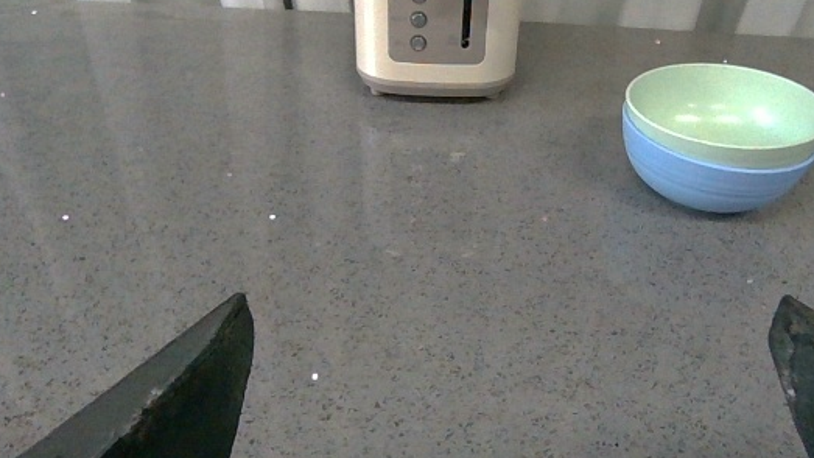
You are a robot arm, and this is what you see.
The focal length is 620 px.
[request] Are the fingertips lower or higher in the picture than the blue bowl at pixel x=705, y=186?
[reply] lower
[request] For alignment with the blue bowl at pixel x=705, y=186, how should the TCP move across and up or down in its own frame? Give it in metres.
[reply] 0.164 metres to the right, 0.137 metres down
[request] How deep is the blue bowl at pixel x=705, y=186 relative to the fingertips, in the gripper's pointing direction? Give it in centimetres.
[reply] 28.0 centimetres
